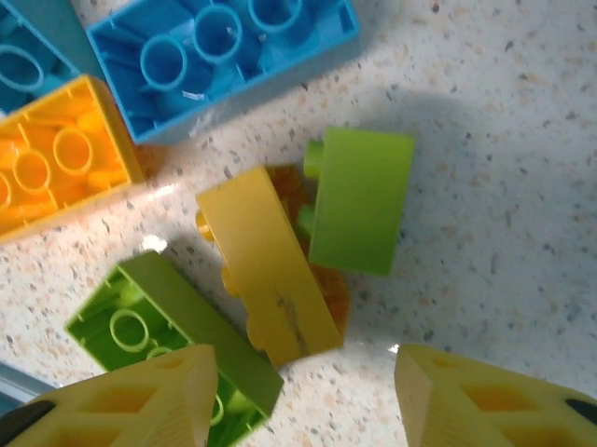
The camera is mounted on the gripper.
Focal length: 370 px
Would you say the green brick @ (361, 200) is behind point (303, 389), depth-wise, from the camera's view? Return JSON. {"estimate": false}
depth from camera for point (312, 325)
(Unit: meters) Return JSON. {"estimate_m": 0.088}
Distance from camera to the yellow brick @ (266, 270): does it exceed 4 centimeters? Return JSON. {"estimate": true}
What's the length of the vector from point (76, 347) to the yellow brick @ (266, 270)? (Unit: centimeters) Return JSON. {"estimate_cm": 10.5}
